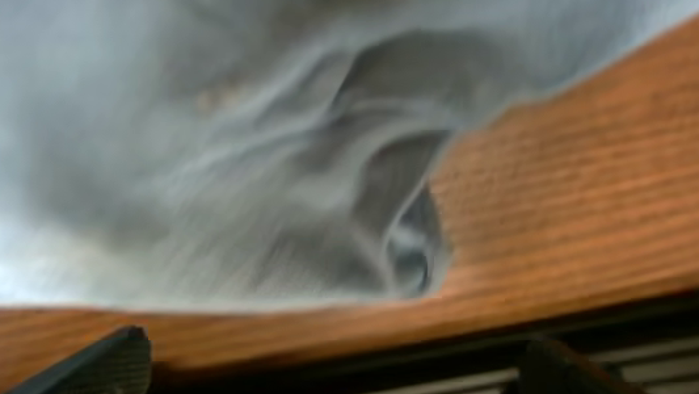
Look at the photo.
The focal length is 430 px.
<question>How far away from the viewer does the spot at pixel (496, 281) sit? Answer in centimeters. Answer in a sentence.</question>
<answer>The camera sees the spot at pixel (496, 281) at a depth of 15.6 cm.</answer>
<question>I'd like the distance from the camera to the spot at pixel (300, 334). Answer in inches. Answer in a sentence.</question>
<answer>Looking through the camera, the spot at pixel (300, 334) is about 6.7 in away.</answer>
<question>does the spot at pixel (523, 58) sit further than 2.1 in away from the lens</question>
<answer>Yes</answer>
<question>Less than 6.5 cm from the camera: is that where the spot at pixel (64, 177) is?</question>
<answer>No</answer>
